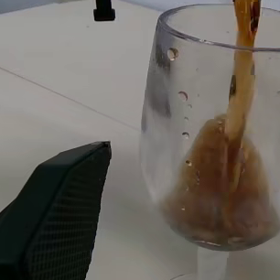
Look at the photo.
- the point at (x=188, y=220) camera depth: 145 mm
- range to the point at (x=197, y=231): 144 mm
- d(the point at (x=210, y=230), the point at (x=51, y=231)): 88 mm
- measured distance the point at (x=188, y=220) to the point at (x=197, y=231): 5 mm
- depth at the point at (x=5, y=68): 540 mm
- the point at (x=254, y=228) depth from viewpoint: 140 mm
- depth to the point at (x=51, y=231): 68 mm
